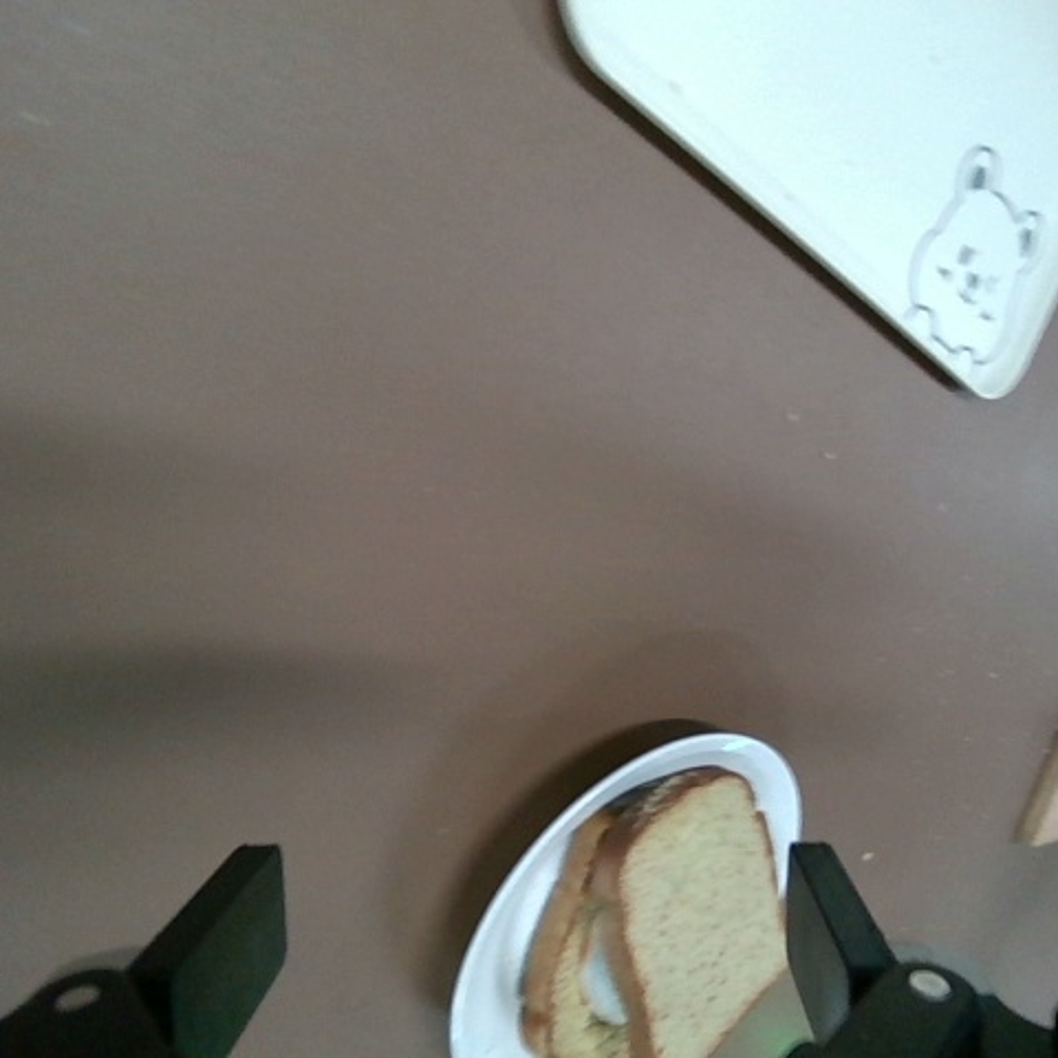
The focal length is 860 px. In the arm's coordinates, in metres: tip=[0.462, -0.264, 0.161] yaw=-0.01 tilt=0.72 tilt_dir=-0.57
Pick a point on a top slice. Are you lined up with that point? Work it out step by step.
Top slice: pixel (699, 929)
Where the gripper would land if lowered vertically: (258, 553)
Error right in the image: about 0.155 m
Error up in the image: about -0.233 m
Image right, in the arm's axes = (cos(yaw), sin(yaw)) = (cos(-0.01), sin(-0.01)) = (1.000, -0.010)
Image up, in the arm's axes = (-sin(yaw), cos(yaw)) = (0.010, 1.000)
Move = error right * image right + error up * image up = 0.155 * (1.000, -0.010) + (-0.233) * (0.010, 1.000) = (0.153, -0.235) m
Target = tip + move = (0.462, -0.264) + (0.153, -0.235) = (0.615, -0.499) m
Length of the move = sqrt(0.153^2 + (-0.235)^2) = 0.280 m
Lined up (within 0.02 m)? 0.280 >= 0.02, so no
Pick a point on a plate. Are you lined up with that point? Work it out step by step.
Plate: pixel (521, 929)
Where the gripper would land if lowered vertically: (258, 553)
Error right in the image: about 0.085 m
Error up in the image: about -0.234 m
Image right, in the arm's axes = (cos(yaw), sin(yaw)) = (cos(-0.01), sin(-0.01)) = (1.000, -0.010)
Image up, in the arm's axes = (-sin(yaw), cos(yaw)) = (0.010, 1.000)
Move = error right * image right + error up * image up = 0.085 * (1.000, -0.010) + (-0.234) * (0.010, 1.000) = (0.083, -0.235) m
Target = tip + move = (0.462, -0.264) + (0.083, -0.235) = (0.545, -0.499) m
Length of the move = sqrt(0.083^2 + (-0.235)^2) = 0.249 m
Lined up (within 0.02 m)? 0.249 >= 0.02, so no
